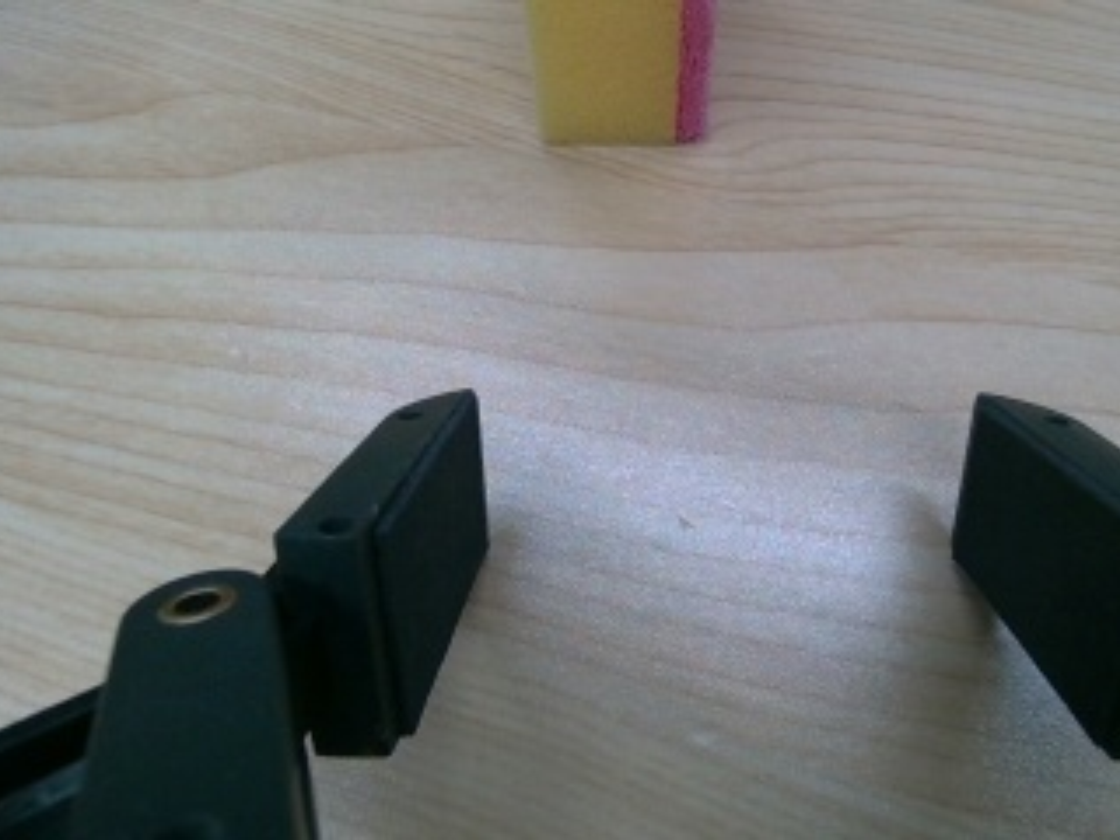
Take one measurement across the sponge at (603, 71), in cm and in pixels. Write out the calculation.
Physical size: about 2.9 cm
Endpoints: (537, 71), (708, 71)
Size in pixels = 708 - 537 = 171 px
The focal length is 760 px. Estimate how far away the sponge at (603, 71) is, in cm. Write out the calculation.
Depth = focal length * physical size / size in pixels = 760 * 2.9 / 171 = 12.9 cm
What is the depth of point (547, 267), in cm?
13.0
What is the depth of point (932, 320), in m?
0.12
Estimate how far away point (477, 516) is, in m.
0.10
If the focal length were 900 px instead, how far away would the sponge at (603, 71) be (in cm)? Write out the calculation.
Depth = focal length * physical size / size in pixels = 900 * 2.9 / 171 = 15.3 cm
